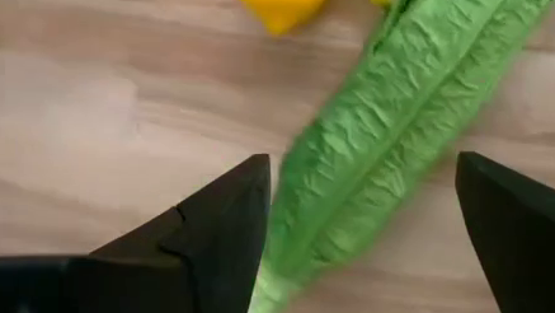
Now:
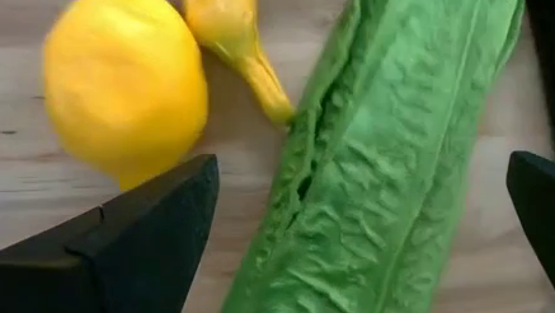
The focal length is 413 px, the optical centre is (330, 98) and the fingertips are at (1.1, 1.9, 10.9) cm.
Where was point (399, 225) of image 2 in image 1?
[433, 78]
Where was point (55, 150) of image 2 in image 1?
[232, 1]
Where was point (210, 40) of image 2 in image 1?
out of view
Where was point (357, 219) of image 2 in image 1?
[407, 70]
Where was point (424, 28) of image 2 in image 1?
out of view
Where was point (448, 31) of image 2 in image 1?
out of view
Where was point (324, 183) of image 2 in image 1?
[390, 43]
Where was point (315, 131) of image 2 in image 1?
[397, 12]
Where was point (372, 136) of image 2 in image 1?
[432, 17]
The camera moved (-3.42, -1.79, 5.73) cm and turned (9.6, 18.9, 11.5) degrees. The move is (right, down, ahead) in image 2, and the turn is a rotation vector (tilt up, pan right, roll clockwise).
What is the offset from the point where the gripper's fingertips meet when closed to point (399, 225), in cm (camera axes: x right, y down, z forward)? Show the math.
Same point in image 1: (433, 78)
Lens distortion: small
Corrected for the turn = (433, 78) rotated by (-9.6, -18.9, -11.5) degrees = (296, 141)
Disparity in x = 296 - 399 = -103 px
Pixels from centre = 296 - 330 = -34 px
Depth = (focal length * move right - pixels from centre * move ahead) / disparity = (413 * (-3.42) - (-34) * 5.73) / (-103) = (-1412.46 - (-194.82)) / (-103) = -1217.64 / (-103) = 11.8 cm
Right of the camera = (x - centre x) * depth / focal length = (399 - 330) * 11.8 / 413 = 2.0 cm
Down from the camera = (y - centre y) * depth / focal length = (225 - 98) * 11.8 / 413 = 3.6 cm
From the fingertips = (right, down, depth) - fingertips = (2.0, 3.6, 11.8) - (1.1, 1.9, 10.9) = (0.9, 1.7, 0.9) cm
Is that point where the fingertips would close? no
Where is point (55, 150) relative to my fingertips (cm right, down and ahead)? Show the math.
Same point in image 1: (232, 1)
Lens distortion: small
Corrected for the turn = (232, 1) rotated by (-9.6, -18.9, -11.5) degrees = (61, 102)
Disparity in y = 102 - 150 = -48 px
Pixels from centre = 102 - 98 = 4 px
Depth = (focal length * move down - pixels from centre * move ahead) / disparity = (413 * (-1.79) - 4 * 5.73) / (-48) = (-739.27 - 22.92) / (-48) = -762.19 / (-48) = 15.9 cm
Right of the camera = (x - centre x) * depth / focal length = (55 - 330) * 15.9 / 413 = -10.6 cm
Down from the camera = (y - centre y) * depth / focal length = (150 - 98) * 15.9 / 413 = 2.0 cm
From the fingertips = (right, down, depth) - fingertips = (-10.6, 2.0, 15.9) - (1.1, 1.9, 10.9) = (-11.7, 0.1, 5.0) cm
Is that point where the fingertips would close? no
